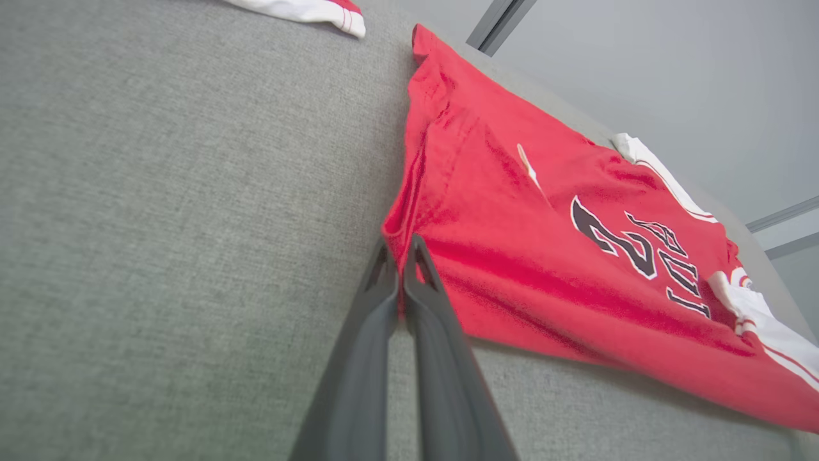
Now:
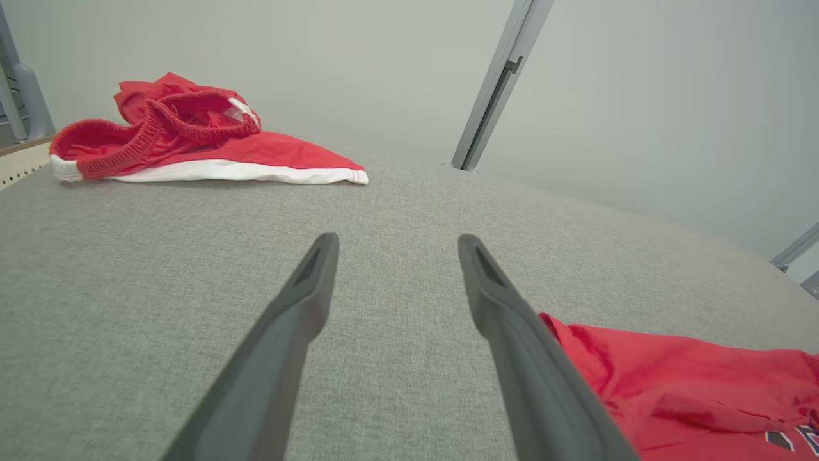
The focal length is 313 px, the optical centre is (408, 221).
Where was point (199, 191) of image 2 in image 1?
out of view
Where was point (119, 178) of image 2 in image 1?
out of view
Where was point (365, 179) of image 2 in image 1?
[360, 29]
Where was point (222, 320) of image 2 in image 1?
[77, 233]
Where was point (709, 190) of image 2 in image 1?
[723, 148]
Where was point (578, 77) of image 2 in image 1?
out of view
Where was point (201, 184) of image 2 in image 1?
out of view
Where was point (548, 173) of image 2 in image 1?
[571, 88]
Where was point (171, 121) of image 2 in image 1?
out of view
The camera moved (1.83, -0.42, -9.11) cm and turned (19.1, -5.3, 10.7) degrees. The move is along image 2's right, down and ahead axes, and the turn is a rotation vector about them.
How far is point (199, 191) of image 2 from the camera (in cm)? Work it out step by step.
Same point in image 1: out of view, so can't triangulate
Estimated depth: about 27.3 cm
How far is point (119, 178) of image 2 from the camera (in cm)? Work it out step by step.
Same point in image 1: out of view, so can't triangulate
Estimated depth: about 25.9 cm
